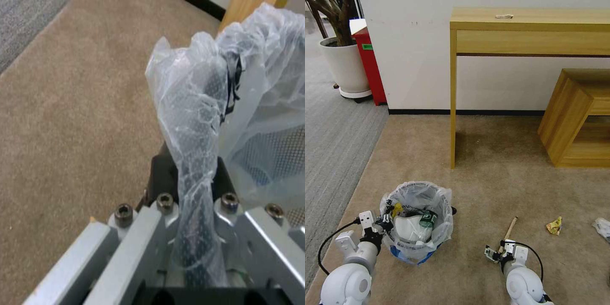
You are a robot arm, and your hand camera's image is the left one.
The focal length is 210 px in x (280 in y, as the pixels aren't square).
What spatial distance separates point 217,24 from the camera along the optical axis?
40.38 inches

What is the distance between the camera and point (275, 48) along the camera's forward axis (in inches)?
5.00

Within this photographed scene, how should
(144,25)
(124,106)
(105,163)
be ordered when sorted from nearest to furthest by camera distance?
(105,163)
(124,106)
(144,25)

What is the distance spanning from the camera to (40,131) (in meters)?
0.436

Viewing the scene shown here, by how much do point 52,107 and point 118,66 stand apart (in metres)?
0.222

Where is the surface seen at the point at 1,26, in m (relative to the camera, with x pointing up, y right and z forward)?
(0.246, -0.392, 0.555)

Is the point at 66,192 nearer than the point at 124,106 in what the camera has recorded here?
Yes

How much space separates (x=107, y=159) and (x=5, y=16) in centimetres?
43.9

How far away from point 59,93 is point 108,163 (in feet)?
0.608

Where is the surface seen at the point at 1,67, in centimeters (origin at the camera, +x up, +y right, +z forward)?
(14.7, -34.7, 49.0)

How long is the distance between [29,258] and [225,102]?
0.343 meters

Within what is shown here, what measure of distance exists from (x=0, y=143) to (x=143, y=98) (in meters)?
0.332

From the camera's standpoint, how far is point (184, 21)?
916 mm

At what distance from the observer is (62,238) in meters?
0.350

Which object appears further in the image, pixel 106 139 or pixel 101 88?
pixel 101 88

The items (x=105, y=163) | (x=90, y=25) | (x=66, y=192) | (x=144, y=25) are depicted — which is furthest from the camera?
(x=144, y=25)

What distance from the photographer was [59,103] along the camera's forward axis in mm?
486

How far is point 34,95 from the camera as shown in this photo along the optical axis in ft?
1.558

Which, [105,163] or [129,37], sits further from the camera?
[129,37]

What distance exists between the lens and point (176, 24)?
87.9cm

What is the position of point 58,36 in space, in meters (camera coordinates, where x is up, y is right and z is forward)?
(0.249, -0.269, 0.601)

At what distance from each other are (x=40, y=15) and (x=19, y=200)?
46.6cm

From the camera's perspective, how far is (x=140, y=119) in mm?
538
